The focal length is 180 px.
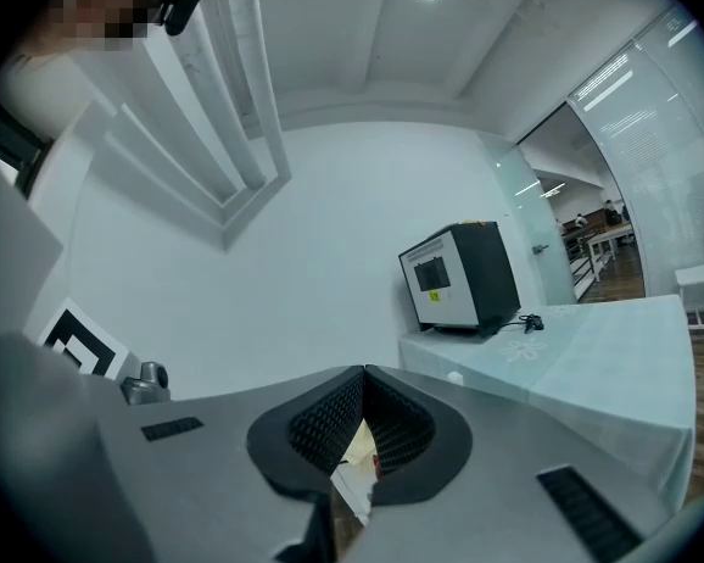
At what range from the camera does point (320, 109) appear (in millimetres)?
1452

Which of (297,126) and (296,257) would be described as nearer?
(296,257)

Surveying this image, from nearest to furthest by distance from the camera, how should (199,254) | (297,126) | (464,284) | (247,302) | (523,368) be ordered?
(523,368) < (464,284) < (199,254) < (247,302) < (297,126)

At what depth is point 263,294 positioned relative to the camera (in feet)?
3.518

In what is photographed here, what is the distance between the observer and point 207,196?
3.146 feet

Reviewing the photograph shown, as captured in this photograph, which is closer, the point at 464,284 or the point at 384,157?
the point at 464,284

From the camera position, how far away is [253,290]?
1.069 m

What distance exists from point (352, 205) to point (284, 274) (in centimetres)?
64.0

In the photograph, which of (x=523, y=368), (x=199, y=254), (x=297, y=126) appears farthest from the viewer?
(x=297, y=126)

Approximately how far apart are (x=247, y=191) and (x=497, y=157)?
8.008ft

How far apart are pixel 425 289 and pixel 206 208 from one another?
4.545 ft

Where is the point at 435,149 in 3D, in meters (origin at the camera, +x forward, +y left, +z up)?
(1.334, -0.740, 1.196)

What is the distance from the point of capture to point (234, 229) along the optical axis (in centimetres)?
110.6

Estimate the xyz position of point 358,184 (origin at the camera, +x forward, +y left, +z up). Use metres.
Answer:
(1.210, -0.042, 0.690)

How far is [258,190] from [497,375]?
5.232ft

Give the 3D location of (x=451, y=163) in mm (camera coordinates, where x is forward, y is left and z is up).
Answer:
(1327, -875, 1052)

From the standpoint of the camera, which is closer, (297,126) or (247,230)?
(247,230)

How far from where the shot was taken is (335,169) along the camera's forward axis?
1.212 m

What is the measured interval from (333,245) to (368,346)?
66.8 centimetres

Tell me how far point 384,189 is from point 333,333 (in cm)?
104.6

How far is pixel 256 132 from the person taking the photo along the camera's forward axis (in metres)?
1.282

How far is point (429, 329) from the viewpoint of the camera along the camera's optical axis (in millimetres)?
1035

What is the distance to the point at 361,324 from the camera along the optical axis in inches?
43.42
